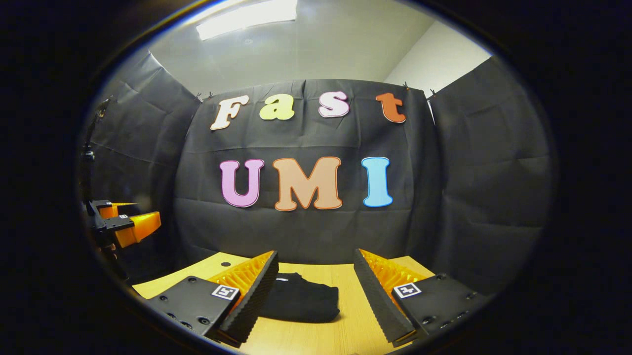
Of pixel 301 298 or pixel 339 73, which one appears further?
pixel 339 73

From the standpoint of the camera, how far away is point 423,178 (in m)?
0.844

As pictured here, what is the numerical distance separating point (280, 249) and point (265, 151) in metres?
0.630

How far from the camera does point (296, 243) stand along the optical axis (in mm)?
822

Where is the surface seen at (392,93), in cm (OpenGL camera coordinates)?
(62.3, 88.2, -93.7)

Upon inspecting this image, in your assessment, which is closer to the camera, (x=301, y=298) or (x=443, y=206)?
(x=301, y=298)

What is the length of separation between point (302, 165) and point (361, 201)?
0.378 m

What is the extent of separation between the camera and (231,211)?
0.851 m

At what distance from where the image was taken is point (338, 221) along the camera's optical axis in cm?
82.3

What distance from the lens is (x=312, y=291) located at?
514 mm

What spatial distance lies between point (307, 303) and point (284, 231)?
466 millimetres

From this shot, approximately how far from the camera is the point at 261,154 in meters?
0.882

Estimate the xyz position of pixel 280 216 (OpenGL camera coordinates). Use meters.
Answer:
(-0.168, -0.143, -0.840)

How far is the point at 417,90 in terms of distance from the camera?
94.5 cm

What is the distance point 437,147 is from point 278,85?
1.293 meters

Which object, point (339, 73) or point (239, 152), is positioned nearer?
point (239, 152)

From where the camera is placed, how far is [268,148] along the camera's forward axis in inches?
34.91

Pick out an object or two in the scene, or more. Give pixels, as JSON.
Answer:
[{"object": "table", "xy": [346, 326]}]
